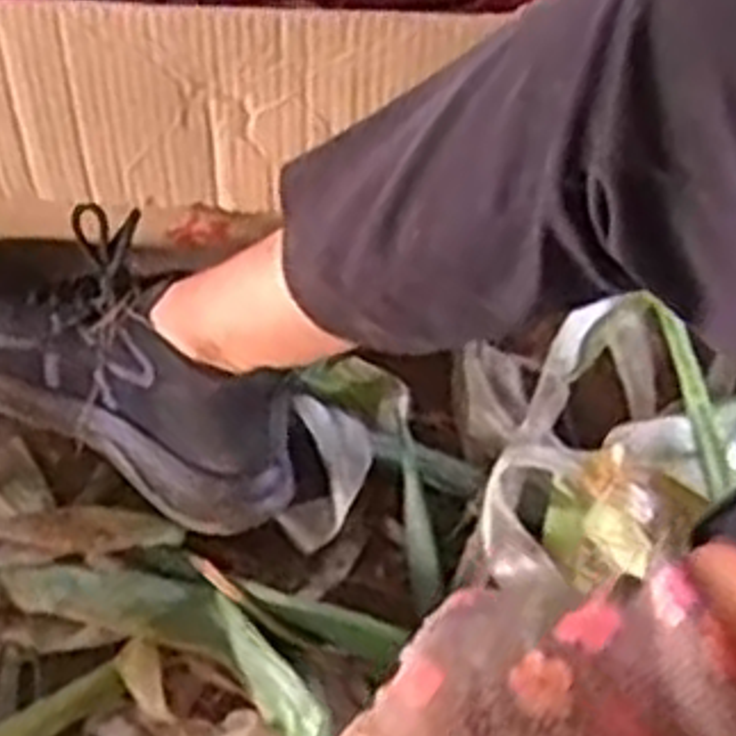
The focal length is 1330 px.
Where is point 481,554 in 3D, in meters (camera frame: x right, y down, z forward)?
(0.061, 0.101, 0.734)

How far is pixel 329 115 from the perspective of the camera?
65.7 cm

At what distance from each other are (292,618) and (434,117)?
288 millimetres

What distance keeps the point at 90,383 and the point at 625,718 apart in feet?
1.588

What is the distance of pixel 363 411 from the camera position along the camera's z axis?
80.7 centimetres

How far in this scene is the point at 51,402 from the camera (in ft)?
2.461

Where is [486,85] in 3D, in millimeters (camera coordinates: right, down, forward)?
(50, -120, 558)

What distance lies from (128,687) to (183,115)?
1.012ft

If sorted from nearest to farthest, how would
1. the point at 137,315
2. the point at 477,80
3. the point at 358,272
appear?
the point at 477,80, the point at 358,272, the point at 137,315

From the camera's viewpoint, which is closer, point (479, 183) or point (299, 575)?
point (479, 183)

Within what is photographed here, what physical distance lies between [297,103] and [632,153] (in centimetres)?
21.6

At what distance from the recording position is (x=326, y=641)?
71.6cm

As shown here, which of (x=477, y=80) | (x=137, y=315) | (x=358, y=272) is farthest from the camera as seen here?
(x=137, y=315)

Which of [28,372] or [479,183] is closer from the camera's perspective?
[479,183]

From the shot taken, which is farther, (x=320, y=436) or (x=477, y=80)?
(x=320, y=436)

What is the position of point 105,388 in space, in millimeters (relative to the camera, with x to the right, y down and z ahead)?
(-148, 11, 741)

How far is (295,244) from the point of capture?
657mm

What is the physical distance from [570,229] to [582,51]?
0.246 ft

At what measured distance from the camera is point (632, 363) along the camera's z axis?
0.834m

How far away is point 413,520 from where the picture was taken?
2.490 ft

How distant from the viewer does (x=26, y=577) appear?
73.1 cm

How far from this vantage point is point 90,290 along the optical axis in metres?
0.747

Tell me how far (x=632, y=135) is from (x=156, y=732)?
0.416 meters
